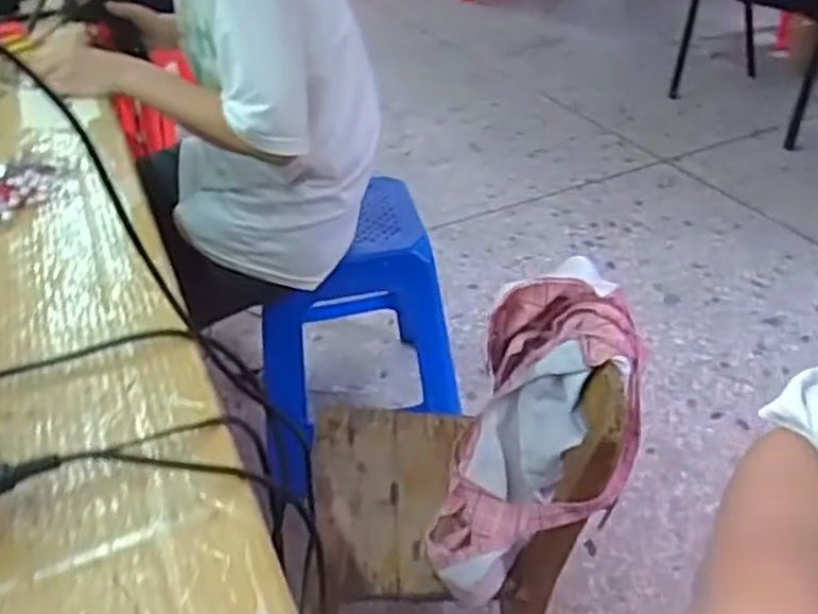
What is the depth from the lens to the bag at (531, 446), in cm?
88.6
